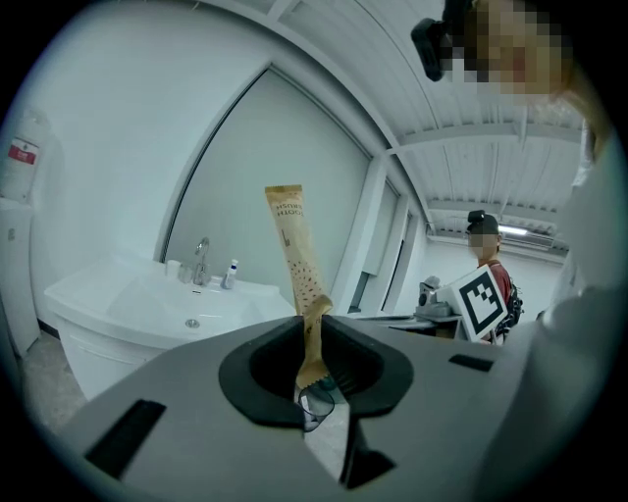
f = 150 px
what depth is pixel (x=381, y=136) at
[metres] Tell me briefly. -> Roughly 1.56 meters.
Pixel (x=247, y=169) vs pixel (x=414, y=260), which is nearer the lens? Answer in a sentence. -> Pixel (x=247, y=169) is in front.
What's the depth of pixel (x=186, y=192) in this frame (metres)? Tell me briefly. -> 0.69 meters from the camera.
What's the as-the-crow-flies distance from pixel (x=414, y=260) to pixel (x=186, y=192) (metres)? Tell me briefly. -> Somewhere around 4.01 meters.
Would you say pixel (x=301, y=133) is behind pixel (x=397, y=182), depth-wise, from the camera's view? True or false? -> False
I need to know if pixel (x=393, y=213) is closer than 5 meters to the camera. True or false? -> True
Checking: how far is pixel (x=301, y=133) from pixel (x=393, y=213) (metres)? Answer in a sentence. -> They're about 2.07 meters apart.
